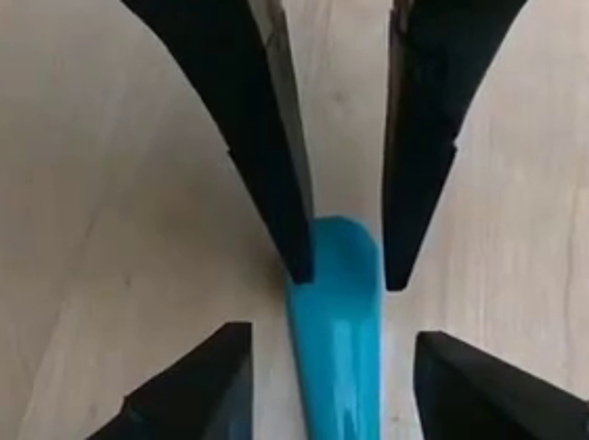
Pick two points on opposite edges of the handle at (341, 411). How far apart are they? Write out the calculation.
Real size ≈ 1.6 cm
Edge pixels: (303, 412), (383, 411)
Size in pixels = sqrt((383 - 303)^2 + (412 - 411)^2) = 80 px
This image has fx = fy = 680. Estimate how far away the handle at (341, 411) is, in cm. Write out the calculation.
Depth = focal length * real size / size in pixels = 680 * 1.6 / 80 = 13.6 cm
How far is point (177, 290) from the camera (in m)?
0.148
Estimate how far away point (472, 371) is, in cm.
8.6
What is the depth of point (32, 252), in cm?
14.8
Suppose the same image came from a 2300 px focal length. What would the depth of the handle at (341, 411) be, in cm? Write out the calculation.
Depth = focal length * real size / size in pixels = 2300 * 1.6 / 80 = 46.0 cm
